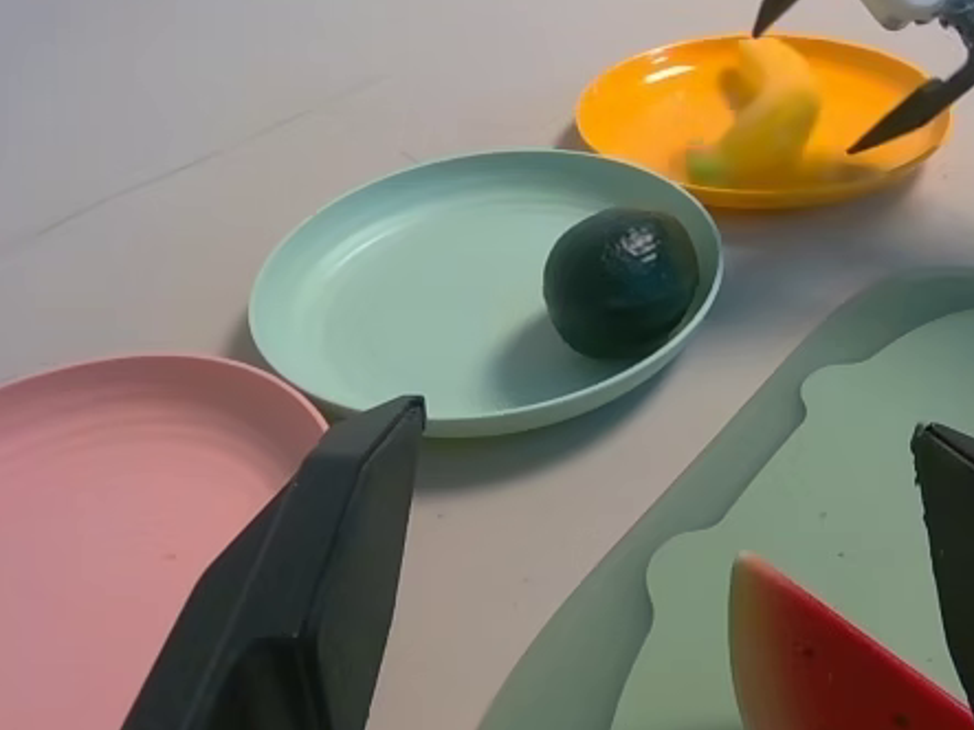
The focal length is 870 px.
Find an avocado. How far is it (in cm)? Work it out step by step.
Position in the image: (621, 284)
Edges: (555, 328), (690, 238)
Size in pixels = √((690 - 555)² + (328 - 238)²) = 162 px
Real size ≈ 6.4 cm
Depth = focal length · real size / size in pixels = 870 · 6.4 / 162 = 34.4 cm
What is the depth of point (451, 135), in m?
0.516
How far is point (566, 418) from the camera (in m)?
0.333
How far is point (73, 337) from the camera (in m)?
0.401
